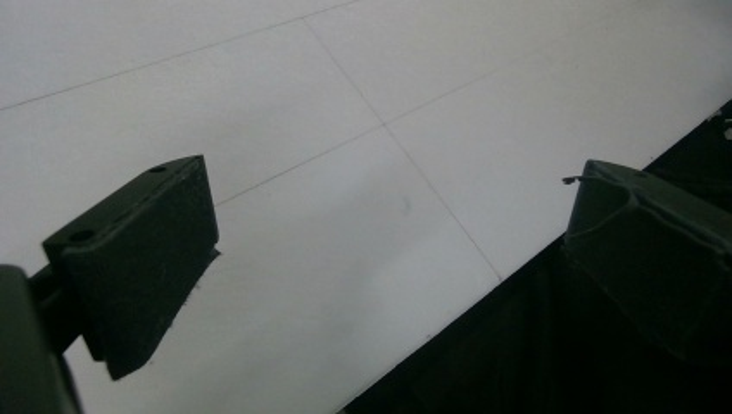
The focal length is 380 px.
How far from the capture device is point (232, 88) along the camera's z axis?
205mm

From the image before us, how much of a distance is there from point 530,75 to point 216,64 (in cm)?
20.4

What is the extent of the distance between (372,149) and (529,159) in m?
0.098

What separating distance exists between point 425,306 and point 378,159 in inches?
3.19

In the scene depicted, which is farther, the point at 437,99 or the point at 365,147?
the point at 437,99

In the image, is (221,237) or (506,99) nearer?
(221,237)

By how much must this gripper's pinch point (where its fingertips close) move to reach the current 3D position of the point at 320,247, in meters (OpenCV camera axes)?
(-0.027, 0.024, 0.071)

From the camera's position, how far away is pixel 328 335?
0.164m

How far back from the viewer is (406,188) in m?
0.202

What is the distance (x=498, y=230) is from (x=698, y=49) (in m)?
0.272

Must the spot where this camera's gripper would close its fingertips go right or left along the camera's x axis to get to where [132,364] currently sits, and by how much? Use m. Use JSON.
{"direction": "left", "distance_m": 0.046}

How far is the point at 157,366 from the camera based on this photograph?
146 millimetres

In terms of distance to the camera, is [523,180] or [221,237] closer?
[221,237]

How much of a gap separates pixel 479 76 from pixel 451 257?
129 millimetres

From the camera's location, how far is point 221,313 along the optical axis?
15.9 cm

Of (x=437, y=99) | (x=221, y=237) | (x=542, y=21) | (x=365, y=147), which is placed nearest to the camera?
(x=221, y=237)

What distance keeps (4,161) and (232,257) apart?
10.9 centimetres

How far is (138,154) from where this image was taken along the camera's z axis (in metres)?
0.179

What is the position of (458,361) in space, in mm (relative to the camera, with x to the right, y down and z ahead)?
(42, 70, 171)

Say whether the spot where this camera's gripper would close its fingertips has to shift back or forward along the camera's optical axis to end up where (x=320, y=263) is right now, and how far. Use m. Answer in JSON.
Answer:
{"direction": "forward", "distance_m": 0.068}

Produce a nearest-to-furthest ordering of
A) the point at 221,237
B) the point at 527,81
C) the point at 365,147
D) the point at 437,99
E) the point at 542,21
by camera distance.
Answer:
1. the point at 221,237
2. the point at 365,147
3. the point at 437,99
4. the point at 527,81
5. the point at 542,21

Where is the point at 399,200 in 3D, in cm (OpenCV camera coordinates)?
(1.8, -0.3, 19.8)

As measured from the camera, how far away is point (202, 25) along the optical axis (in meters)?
0.219

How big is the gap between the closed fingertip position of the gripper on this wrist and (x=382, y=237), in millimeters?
83

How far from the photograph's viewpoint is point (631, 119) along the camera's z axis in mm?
260

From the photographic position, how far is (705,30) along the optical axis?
32.3 cm

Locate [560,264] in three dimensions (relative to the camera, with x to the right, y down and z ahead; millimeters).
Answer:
(105, 31, 201)
